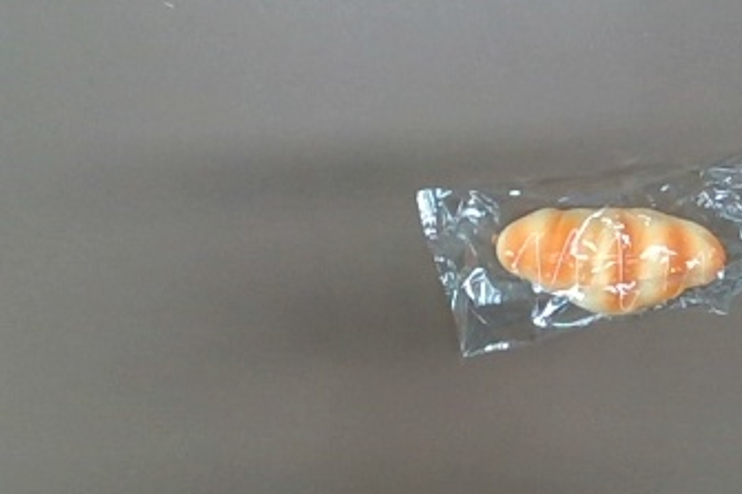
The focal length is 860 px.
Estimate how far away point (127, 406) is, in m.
0.55
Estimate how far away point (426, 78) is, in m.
0.51
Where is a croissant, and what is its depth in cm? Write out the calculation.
Location: (621, 262)
Opposite edges: (501, 261), (725, 261)
Apparent size = 725 - 501 = 224 px
True size ≈ 13.1 cm
Distance from the camera = focal length · true size / apparent size = 860 · 13.1 / 224 = 50.3 cm
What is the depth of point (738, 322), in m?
0.54
